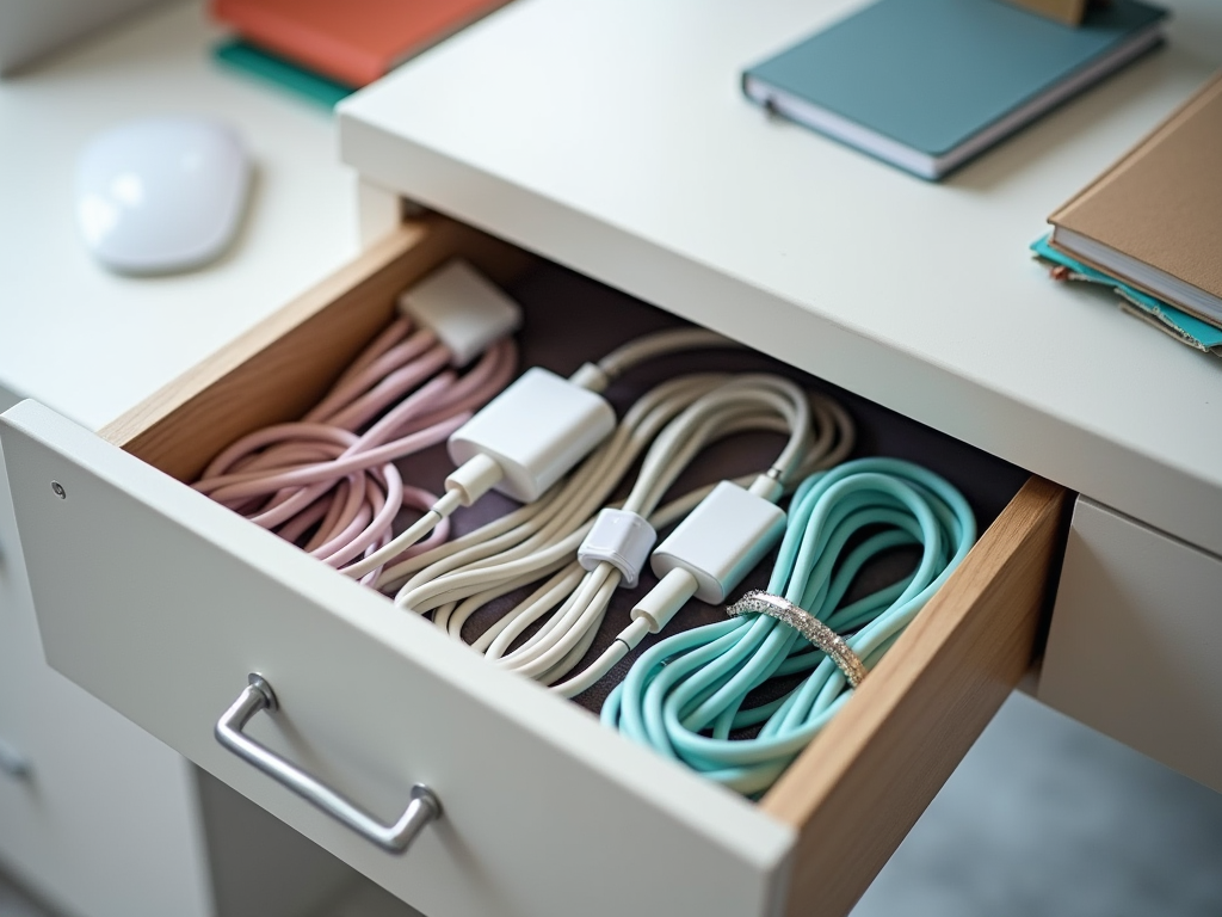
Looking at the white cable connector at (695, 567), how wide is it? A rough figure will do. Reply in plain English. About 33 millimetres.
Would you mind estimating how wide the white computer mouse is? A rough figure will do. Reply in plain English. It's about 76 millimetres across.
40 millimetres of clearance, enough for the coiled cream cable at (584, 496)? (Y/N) N
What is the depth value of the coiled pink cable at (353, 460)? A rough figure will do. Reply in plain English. About 943 millimetres from the camera.
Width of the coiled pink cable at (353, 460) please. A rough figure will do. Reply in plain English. Close to 78 millimetres.
